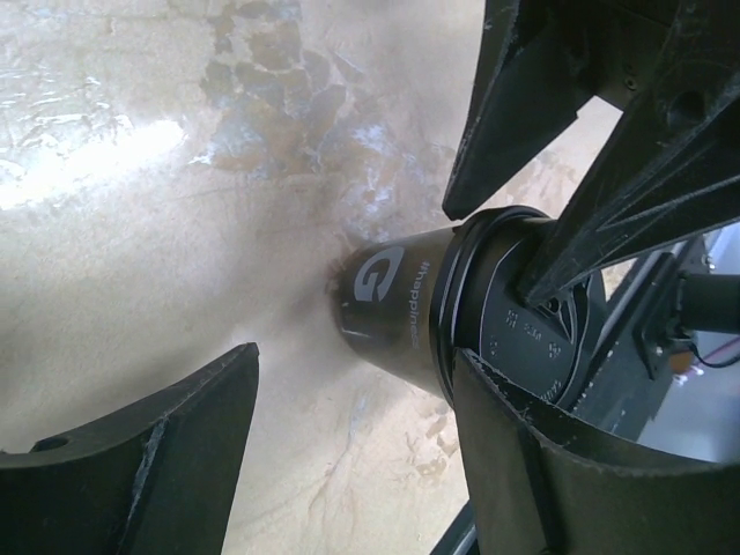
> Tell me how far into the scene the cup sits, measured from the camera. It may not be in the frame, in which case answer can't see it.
Approximately 17.7 cm.
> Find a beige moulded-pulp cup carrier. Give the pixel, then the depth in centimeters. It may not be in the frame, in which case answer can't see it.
can't see it
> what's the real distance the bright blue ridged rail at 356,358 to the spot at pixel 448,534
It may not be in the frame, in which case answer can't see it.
can't see it
